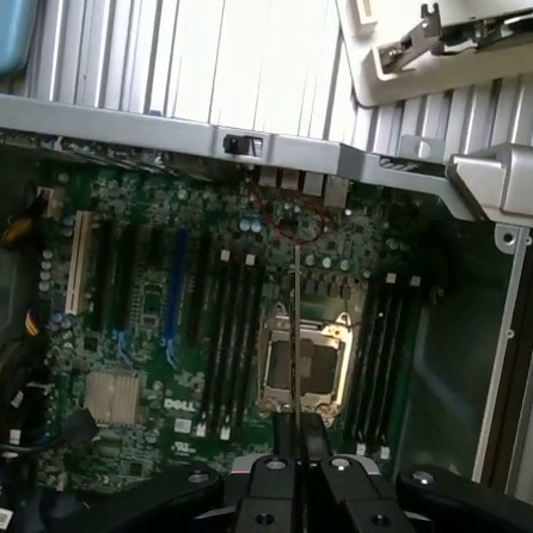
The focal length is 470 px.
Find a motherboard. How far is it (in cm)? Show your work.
Location: (166, 273)
Endpoints: (48, 329), (415, 334)
Span in pixels = sqrt((415 - 48)**2 + (334 - 329)**2) = 367 px
Physical span ~ 31.1 cm
Distance = focal length * physical span / span in pixels = 470 * 31.1 / 367 = 39.8 cm
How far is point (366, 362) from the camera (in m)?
0.403
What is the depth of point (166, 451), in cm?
41.0
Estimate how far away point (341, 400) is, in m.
0.405
